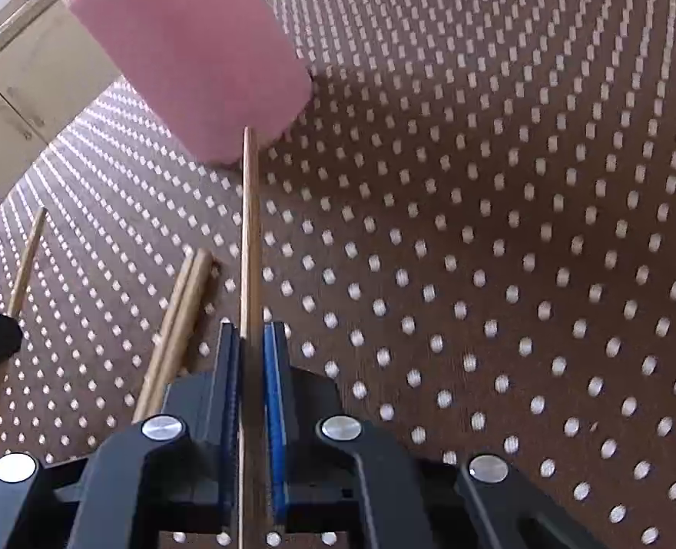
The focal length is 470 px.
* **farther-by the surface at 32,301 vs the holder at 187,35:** 61 millimeters
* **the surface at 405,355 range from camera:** 140 millimeters
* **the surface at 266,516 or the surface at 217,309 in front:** the surface at 266,516
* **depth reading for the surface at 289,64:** 215 millimeters
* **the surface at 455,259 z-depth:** 151 millimeters
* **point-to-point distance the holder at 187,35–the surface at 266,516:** 180 millimeters
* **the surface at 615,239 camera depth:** 130 millimeters
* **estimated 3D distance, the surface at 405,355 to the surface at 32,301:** 216 millimeters
